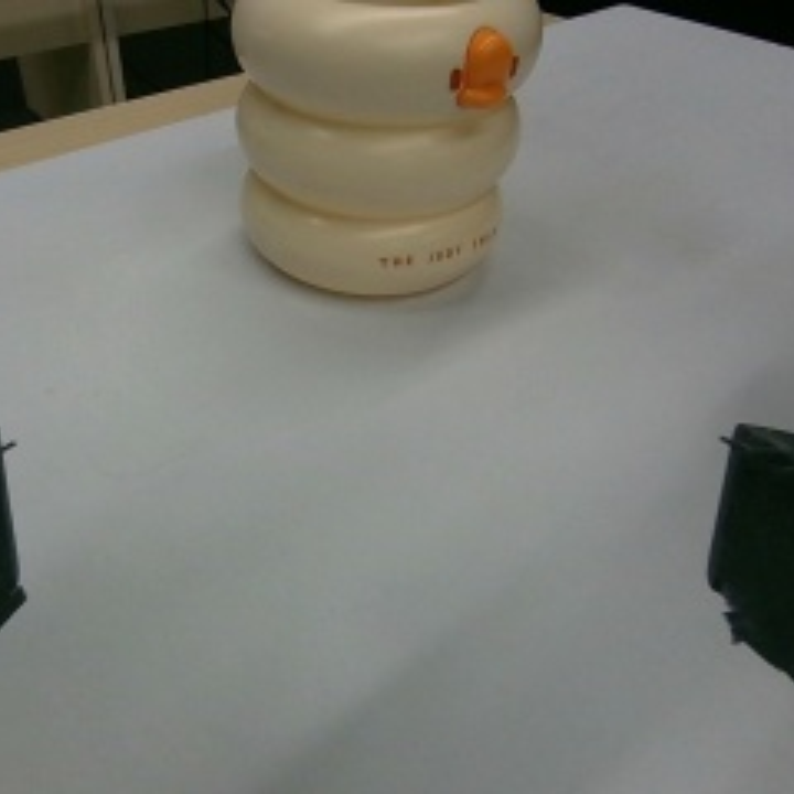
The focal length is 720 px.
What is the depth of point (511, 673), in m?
0.170
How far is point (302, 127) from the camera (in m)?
0.237
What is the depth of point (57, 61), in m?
1.825
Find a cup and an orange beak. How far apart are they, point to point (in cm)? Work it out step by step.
Cup: at (382, 150), depth ≈ 23.3 cm
Orange beak: at (487, 61), depth ≈ 21.1 cm
Gap across the image ≈ 3.4 cm
Depth gap = 23.3 - 21.1 = 2.2 cm
Straight-line distance = √(gap across the image² + depth gap²) = √(3.4² + 2.2²) = 4.0 cm
